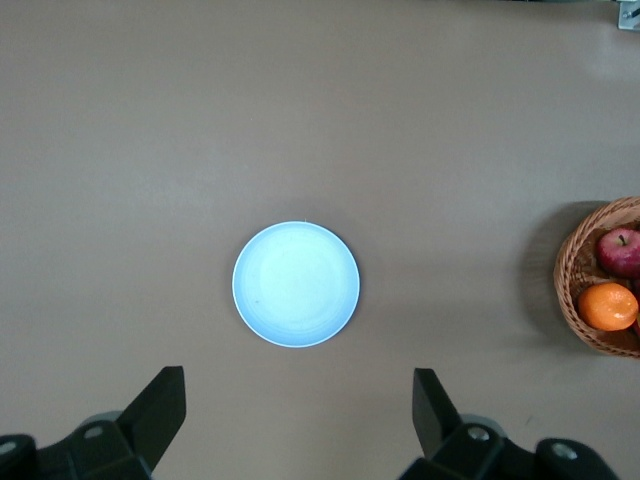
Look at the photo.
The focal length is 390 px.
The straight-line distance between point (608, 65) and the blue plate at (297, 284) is 61.2 centimetres.
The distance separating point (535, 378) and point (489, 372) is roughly 7.9 centimetres.
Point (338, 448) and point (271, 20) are 71.0 centimetres apart.
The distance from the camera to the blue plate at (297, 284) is 63.0 centimetres.
